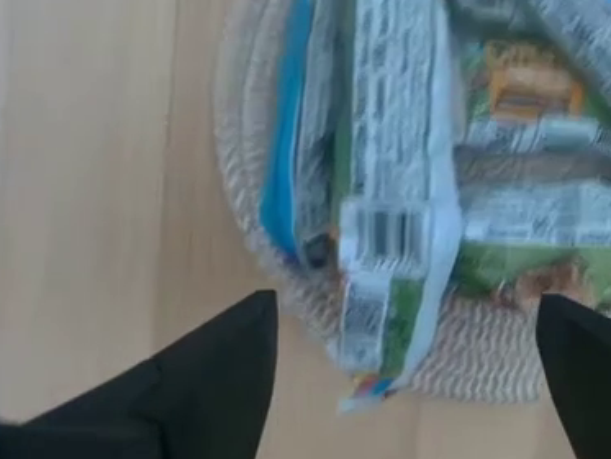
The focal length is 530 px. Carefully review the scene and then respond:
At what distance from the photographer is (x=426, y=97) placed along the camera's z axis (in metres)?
0.13

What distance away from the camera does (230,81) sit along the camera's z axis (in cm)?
17.2

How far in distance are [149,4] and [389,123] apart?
0.299 feet

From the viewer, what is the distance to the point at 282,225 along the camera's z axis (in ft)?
0.48

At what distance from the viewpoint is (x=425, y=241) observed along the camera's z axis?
134 millimetres

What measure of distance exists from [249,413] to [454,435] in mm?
127

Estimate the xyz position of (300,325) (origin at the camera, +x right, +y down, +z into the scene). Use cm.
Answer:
(-0.1, 3.2, 18.1)

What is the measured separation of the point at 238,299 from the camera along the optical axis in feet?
0.59

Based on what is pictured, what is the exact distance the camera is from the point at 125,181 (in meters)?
0.17

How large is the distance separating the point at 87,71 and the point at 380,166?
100mm

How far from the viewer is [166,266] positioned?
17.7 cm

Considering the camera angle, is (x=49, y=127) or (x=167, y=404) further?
(x=49, y=127)

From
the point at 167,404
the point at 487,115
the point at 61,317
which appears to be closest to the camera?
the point at 167,404

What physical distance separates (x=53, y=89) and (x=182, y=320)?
0.270 feet

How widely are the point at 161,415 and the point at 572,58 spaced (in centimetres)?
14.7

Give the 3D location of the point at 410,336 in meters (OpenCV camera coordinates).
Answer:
(0.028, 0.029, 0.140)

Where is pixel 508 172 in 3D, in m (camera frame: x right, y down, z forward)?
(0.064, -0.018, 0.161)

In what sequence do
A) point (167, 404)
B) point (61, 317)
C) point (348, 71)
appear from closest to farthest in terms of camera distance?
point (167, 404) → point (348, 71) → point (61, 317)

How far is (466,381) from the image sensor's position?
0.603ft

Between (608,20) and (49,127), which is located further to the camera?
(49,127)

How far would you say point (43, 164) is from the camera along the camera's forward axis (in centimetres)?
17.2

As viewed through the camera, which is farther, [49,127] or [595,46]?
[49,127]

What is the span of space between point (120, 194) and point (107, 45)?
4.6cm
